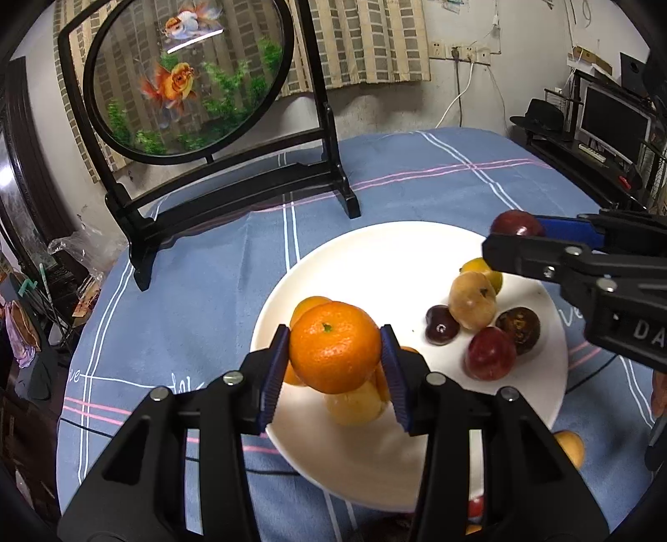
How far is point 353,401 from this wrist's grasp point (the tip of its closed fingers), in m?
0.052

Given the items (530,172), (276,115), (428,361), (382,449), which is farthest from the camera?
(276,115)

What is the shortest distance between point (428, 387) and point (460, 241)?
200mm

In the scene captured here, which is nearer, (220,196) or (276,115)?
(220,196)

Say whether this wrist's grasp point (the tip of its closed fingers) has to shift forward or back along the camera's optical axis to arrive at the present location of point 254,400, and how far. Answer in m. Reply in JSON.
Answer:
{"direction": "back", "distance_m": 0.061}

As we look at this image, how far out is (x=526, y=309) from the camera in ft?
0.539

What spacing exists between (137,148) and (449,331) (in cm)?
42.1

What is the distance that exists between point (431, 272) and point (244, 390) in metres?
0.208

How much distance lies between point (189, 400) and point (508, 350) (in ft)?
0.601

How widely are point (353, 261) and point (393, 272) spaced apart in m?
0.040

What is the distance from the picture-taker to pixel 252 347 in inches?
7.13

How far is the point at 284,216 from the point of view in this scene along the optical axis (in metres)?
0.367

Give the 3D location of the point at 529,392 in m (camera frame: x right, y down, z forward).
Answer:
(0.149, 0.097, 0.133)

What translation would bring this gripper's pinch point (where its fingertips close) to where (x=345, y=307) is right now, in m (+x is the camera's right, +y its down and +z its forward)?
(0.006, -0.015, -0.015)

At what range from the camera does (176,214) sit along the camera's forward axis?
342 mm

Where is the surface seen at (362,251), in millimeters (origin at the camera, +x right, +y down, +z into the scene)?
(29, -13, 255)

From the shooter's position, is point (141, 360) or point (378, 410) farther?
point (141, 360)

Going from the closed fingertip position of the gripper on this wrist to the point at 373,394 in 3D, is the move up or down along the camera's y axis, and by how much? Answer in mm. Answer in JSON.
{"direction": "down", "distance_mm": 48}

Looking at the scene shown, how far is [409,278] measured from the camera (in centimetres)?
23.8

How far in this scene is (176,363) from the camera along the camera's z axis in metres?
0.208

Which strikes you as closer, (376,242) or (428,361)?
(428,361)

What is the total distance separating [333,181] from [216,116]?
192 millimetres

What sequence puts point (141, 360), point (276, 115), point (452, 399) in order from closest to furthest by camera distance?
point (452, 399)
point (141, 360)
point (276, 115)

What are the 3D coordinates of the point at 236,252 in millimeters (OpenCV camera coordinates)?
(-127, -16, 316)

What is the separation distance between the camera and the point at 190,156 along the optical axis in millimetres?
288

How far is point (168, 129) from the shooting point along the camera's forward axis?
0.252m

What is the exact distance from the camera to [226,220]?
380 mm
